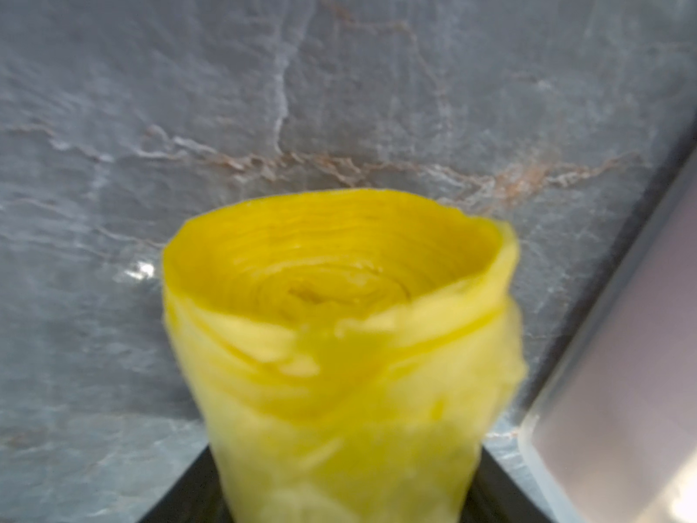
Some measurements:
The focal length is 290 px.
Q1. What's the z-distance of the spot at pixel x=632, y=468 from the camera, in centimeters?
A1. 9.2 centimeters.

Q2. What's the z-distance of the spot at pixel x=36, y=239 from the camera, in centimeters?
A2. 5.9 centimeters.

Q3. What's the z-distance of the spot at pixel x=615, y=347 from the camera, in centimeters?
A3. 10.1 centimeters.

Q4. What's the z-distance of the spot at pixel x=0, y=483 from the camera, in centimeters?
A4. 8.5 centimeters.

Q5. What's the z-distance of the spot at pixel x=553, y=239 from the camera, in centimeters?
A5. 9.0 centimeters.

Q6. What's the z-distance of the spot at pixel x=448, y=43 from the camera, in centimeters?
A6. 6.1 centimeters.

